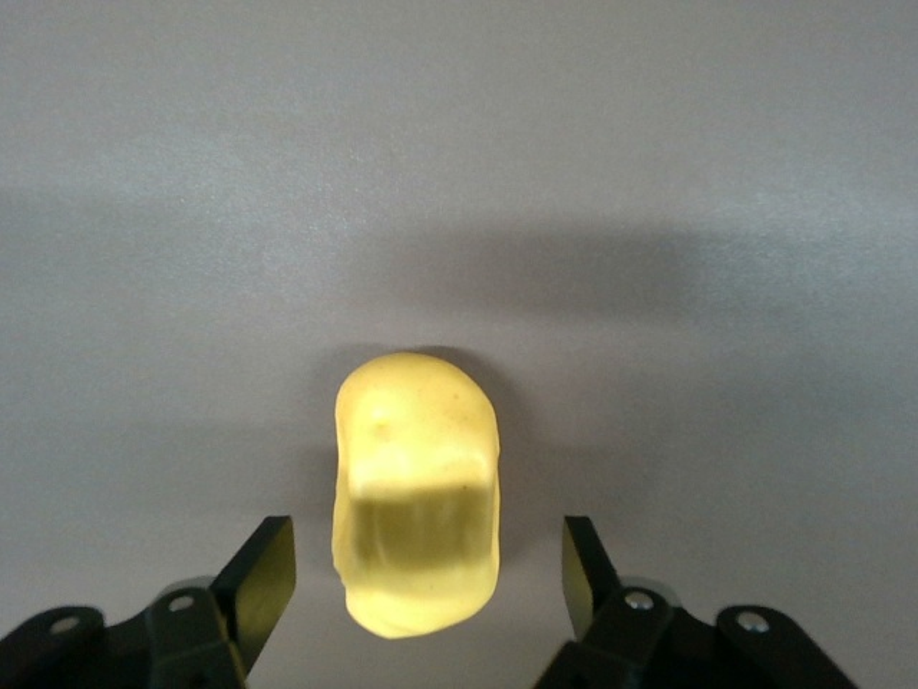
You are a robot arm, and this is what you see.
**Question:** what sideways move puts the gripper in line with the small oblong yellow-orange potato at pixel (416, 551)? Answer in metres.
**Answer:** Left: 0.003 metres.

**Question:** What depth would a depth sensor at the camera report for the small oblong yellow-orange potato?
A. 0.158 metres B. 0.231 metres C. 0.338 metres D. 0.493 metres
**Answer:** A

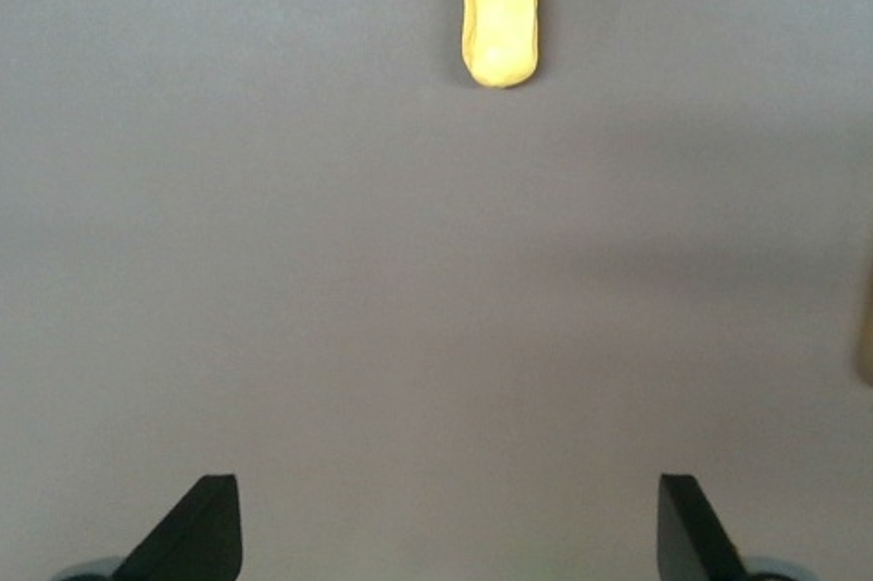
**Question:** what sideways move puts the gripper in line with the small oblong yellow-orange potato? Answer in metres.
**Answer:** Right: 0.013 metres.

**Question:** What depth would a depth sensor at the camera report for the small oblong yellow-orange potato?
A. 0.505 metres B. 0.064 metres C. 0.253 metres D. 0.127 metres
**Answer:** A

